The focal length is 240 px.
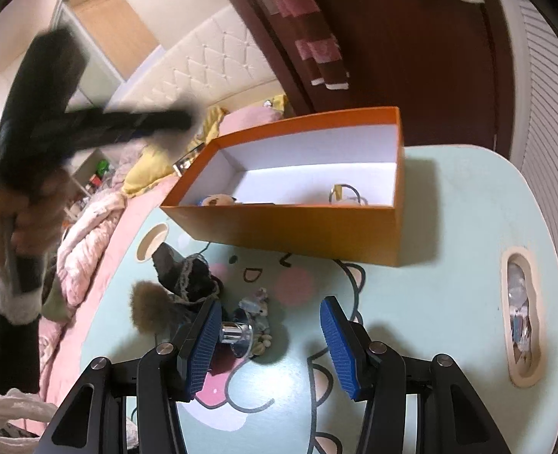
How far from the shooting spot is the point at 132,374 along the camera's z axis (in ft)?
0.181

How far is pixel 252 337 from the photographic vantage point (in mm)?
149

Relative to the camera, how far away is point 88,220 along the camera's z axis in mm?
761

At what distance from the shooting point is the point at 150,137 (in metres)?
0.134

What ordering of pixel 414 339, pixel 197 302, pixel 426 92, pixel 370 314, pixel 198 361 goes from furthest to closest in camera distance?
pixel 426 92
pixel 197 302
pixel 370 314
pixel 414 339
pixel 198 361

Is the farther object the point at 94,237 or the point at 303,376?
the point at 94,237

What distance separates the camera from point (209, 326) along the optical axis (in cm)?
8.6

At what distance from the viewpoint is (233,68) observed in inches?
28.86

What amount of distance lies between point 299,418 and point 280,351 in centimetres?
5.3

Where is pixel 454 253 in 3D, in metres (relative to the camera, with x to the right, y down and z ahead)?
(0.139, 0.019, 0.148)

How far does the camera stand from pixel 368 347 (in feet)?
0.226

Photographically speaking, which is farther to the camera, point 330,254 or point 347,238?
point 330,254

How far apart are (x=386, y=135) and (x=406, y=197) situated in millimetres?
66

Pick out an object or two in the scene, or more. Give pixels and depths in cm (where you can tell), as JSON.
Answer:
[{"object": "brown pom-pom", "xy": [148, 307], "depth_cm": 23.8}, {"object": "pale green cartoon table", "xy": [442, 288], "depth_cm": 13.7}, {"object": "metal cap", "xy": [238, 332], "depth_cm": 15.0}, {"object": "small plush toy", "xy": [215, 200]}, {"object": "metal ring", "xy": [340, 194]}]

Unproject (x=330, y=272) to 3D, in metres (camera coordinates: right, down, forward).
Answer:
(0.042, 0.036, 0.185)

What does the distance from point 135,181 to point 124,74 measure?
69.1 centimetres

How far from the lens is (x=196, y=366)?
6.6 cm
